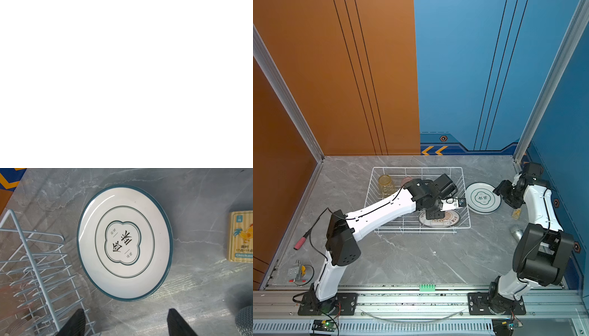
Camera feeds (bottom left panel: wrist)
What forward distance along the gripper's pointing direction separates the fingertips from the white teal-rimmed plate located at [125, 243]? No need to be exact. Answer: ~131 mm
